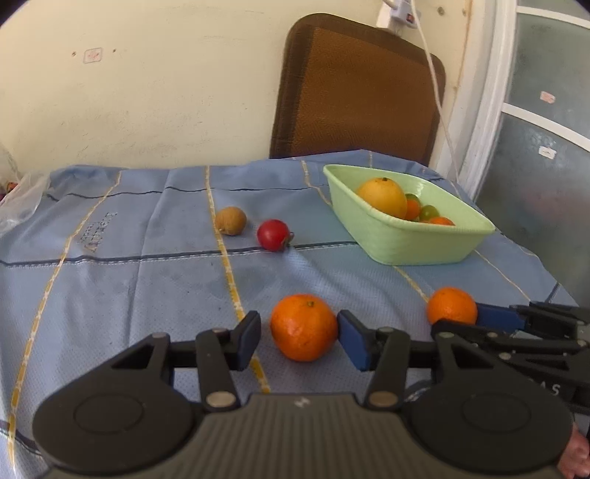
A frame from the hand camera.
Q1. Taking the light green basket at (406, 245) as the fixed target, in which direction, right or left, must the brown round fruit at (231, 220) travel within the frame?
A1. right

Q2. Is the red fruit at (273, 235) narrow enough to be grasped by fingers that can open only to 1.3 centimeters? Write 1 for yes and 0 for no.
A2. 0

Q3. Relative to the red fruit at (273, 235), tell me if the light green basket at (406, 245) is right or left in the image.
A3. right

